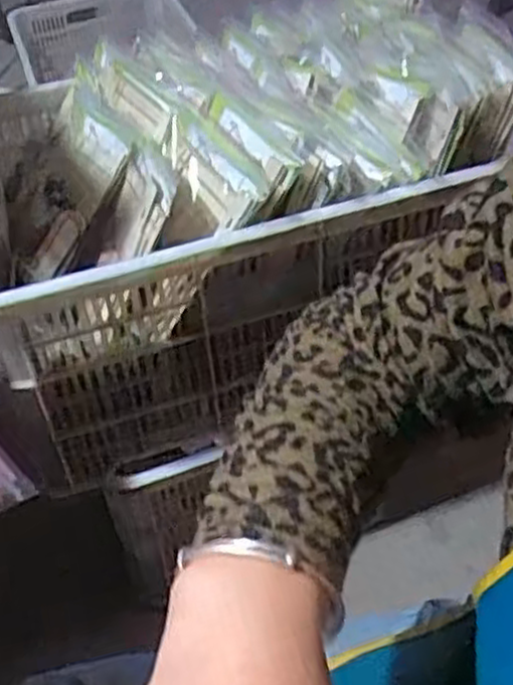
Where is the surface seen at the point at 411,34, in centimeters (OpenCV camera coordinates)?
(17.6, -34.9, 88.3)

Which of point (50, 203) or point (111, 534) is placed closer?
point (50, 203)

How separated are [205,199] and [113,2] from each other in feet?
4.73

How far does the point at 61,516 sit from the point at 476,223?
2.435 ft

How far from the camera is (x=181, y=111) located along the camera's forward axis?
31.88 inches

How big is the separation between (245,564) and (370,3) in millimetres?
833

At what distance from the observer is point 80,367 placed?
805mm

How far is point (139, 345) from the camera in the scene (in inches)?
32.66

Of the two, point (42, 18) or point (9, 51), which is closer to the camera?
point (42, 18)

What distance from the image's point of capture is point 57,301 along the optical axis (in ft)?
2.42

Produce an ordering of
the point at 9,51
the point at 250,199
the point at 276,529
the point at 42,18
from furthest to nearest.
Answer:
the point at 9,51 → the point at 42,18 → the point at 250,199 → the point at 276,529

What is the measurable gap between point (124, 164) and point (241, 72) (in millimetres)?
207

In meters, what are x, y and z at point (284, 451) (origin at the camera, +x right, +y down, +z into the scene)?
(0.012, 0.049, 0.360)

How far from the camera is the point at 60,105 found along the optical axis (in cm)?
102.2

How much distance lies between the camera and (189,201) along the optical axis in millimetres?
795

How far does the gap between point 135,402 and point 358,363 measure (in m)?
0.52

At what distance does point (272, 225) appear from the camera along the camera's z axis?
76.4 centimetres

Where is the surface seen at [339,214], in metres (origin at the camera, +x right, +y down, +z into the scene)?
(0.083, -0.128, 0.785)

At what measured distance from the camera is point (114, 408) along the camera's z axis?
87.8 cm

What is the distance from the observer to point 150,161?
2.586ft

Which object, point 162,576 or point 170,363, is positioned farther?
point 162,576

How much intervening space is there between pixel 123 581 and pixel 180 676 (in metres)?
0.78

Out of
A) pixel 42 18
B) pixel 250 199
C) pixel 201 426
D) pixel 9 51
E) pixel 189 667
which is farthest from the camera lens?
pixel 9 51
